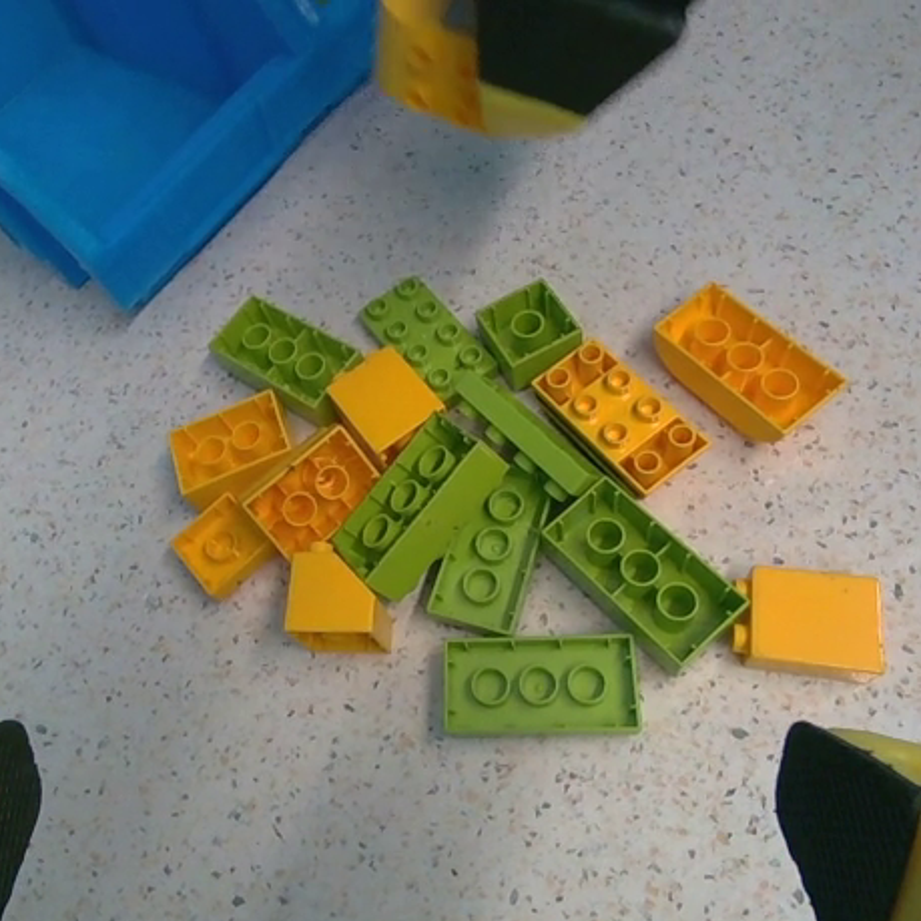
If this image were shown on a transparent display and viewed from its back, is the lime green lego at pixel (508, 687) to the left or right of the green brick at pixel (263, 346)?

Left

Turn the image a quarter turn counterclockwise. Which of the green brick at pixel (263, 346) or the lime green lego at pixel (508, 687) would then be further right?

The lime green lego

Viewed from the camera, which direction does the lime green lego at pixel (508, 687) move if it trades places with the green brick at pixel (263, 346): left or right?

Left

